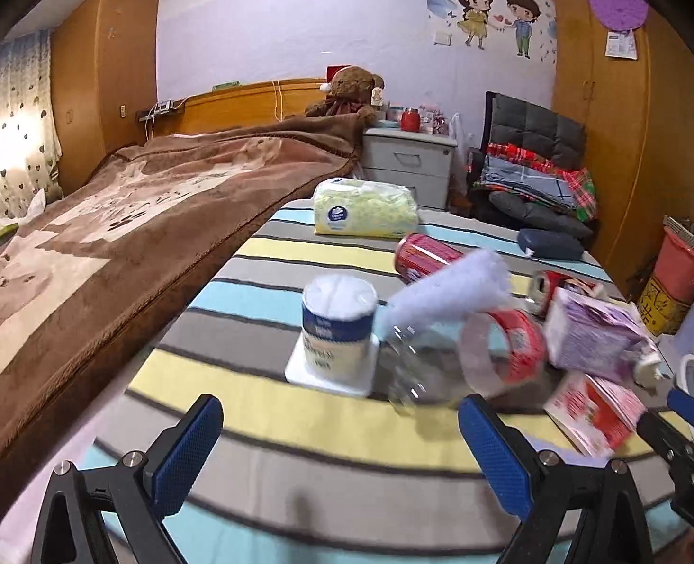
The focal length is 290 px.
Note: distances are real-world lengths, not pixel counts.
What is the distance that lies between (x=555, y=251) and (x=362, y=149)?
861 millimetres

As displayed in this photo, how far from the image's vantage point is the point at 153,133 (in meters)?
1.42

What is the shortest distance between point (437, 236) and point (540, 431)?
0.29 meters

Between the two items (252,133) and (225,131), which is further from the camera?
(225,131)

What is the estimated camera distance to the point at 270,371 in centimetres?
19.4

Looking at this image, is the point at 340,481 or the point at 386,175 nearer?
the point at 340,481

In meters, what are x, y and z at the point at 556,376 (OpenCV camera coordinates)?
(0.182, 0.076, 0.193)

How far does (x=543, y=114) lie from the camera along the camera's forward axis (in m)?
0.82

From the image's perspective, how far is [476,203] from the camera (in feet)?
2.99

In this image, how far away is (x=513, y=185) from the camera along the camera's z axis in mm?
828

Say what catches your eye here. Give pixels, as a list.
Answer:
- clear bottle (440, 364)

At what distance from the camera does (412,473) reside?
0.448 feet

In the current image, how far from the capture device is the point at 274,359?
0.20 metres

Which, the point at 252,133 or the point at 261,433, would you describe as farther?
the point at 252,133

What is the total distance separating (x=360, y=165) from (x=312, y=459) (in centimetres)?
105.6

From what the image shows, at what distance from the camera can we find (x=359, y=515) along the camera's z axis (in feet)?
0.38

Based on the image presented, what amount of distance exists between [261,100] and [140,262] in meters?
1.29

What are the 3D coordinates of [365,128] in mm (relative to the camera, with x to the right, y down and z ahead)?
(75, -608, 1033)
